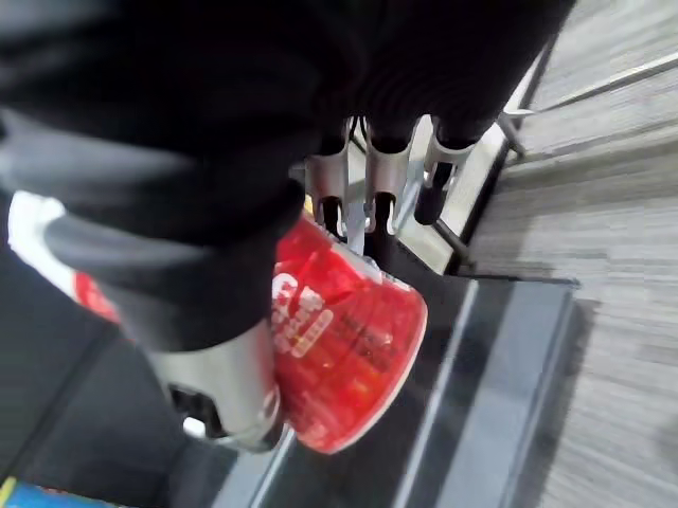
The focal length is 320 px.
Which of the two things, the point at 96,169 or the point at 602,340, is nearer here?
the point at 96,169

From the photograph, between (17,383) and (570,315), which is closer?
(17,383)

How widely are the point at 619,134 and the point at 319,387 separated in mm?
1072

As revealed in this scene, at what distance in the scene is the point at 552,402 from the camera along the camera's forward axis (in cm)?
59.8

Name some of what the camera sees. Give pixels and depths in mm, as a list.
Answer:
- red can (344, 338): 94 mm

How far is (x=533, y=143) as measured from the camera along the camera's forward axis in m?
0.965

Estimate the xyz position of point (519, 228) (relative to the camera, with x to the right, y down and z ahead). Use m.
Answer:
(0.503, -0.099, 0.858)

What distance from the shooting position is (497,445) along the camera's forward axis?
20.79 inches

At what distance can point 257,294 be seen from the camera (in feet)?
0.219

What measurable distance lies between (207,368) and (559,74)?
4.609ft

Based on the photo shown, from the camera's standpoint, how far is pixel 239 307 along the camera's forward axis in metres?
0.065

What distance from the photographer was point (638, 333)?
56.2cm

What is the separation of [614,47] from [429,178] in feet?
4.244

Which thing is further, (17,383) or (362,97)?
(17,383)

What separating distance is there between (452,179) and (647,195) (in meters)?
0.839

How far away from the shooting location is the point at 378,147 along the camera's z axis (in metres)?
0.131

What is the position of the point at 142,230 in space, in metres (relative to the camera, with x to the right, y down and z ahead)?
(-0.030, -0.006, 0.052)

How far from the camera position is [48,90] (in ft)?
0.134
